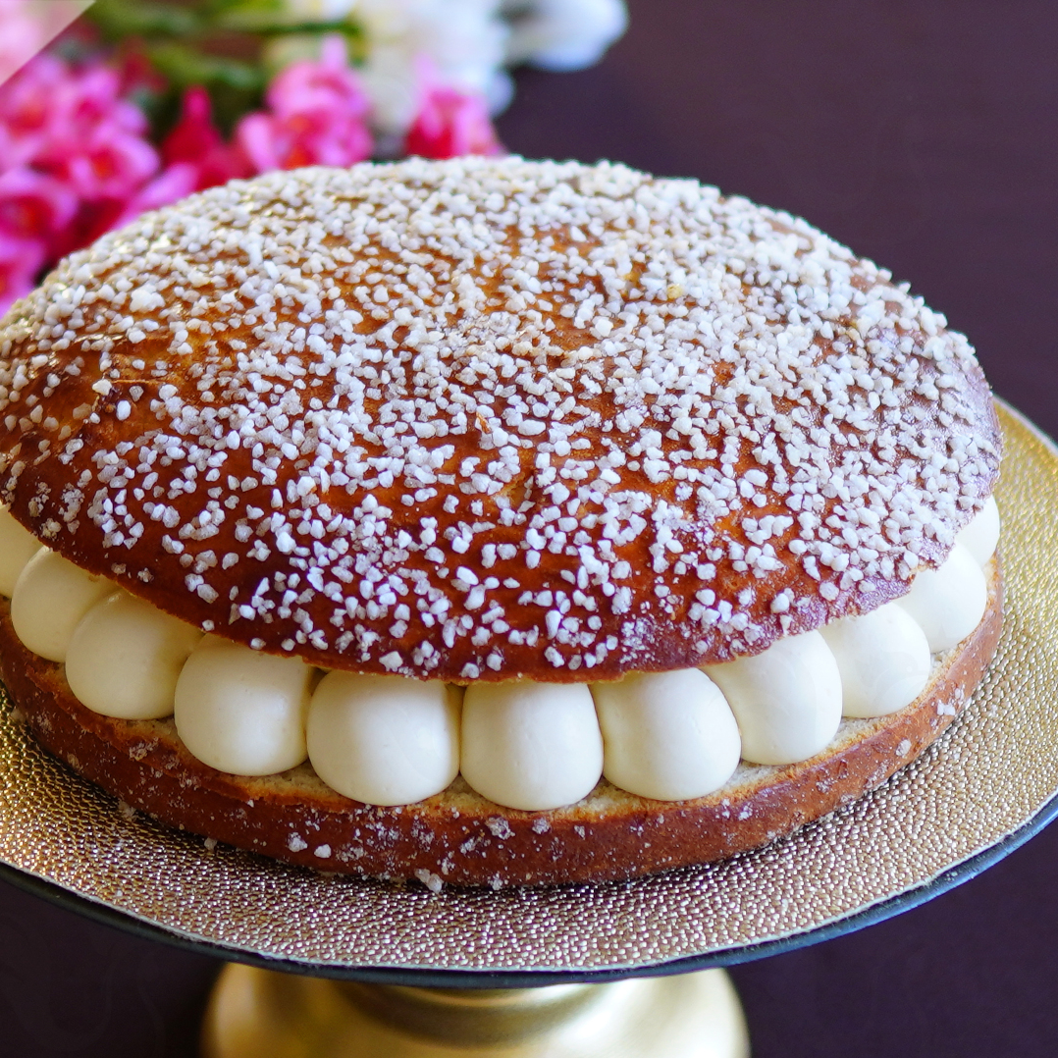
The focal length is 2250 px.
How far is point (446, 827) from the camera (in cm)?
47.9
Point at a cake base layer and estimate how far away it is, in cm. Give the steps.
Position in the image: (462, 811)
Edges: (38, 740), (907, 761)
Size in the image = √((907 - 38)² + (761 - 740)²) = 869 px
True size ≈ 18.8 cm
Depth = focal length · true size / size in the image = 2250 · 18.8 / 869 = 48.7 cm
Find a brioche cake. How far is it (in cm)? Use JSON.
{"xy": [486, 518], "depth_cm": 46.5}
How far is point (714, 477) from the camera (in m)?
0.474
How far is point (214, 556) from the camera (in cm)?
46.6
